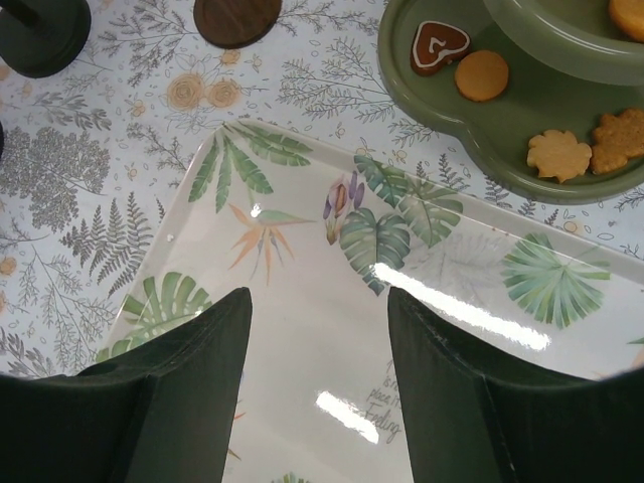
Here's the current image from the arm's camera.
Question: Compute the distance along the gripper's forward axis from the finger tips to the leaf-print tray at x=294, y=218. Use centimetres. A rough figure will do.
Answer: Approx. 15 cm.

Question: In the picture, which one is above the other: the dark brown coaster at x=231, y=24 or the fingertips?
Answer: The dark brown coaster at x=231, y=24.

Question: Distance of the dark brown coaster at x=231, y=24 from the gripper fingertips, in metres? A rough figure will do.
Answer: Approx. 0.34 m.

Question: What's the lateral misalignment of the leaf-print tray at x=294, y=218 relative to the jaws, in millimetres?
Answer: 23 mm to the left.

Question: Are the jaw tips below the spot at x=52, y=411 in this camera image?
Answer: No.

